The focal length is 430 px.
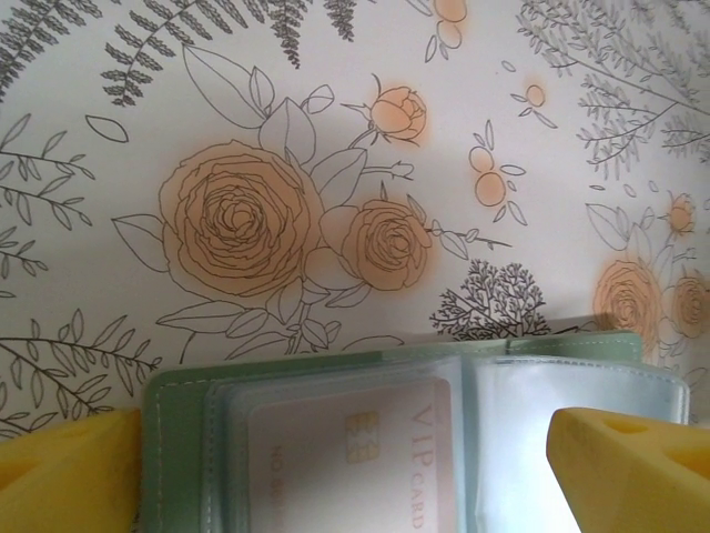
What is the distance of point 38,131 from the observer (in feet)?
0.302

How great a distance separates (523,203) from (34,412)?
0.478ft

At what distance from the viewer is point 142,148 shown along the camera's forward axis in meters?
0.100

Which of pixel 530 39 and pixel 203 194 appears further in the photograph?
pixel 530 39

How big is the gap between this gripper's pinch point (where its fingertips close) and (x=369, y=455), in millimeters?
13

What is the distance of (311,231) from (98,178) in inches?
2.00

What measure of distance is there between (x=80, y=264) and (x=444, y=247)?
9.5 cm

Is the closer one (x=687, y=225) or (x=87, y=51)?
(x=87, y=51)

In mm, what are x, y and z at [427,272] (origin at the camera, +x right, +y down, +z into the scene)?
(21, 2, 130)

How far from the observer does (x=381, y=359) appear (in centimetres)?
11.9

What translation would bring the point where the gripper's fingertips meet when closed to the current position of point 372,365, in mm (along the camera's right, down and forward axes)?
(2, -8, 21)

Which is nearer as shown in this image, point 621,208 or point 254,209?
point 254,209

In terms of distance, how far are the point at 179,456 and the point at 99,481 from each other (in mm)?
25

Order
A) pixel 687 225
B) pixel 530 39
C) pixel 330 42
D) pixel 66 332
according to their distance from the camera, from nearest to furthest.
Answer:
pixel 66 332 → pixel 330 42 → pixel 530 39 → pixel 687 225

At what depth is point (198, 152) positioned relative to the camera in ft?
0.345

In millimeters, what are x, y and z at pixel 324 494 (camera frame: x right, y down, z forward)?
(-8, 51, 97)

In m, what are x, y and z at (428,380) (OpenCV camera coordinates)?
(0.018, 0.029, 0.112)

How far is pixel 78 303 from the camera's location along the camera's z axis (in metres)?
0.093

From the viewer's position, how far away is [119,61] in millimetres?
99

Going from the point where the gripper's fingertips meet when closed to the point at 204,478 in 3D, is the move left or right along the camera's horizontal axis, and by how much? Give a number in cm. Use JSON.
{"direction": "left", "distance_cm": 3.5}

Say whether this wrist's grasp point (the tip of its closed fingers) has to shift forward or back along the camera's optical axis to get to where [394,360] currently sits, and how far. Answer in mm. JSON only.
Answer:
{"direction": "forward", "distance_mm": 26}

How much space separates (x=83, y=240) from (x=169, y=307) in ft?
0.076

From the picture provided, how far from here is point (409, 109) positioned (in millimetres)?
131

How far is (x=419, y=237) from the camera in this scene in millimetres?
129

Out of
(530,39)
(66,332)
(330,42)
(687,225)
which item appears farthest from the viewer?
(687,225)

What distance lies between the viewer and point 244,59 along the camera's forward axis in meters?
0.111

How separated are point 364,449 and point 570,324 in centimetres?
9.3
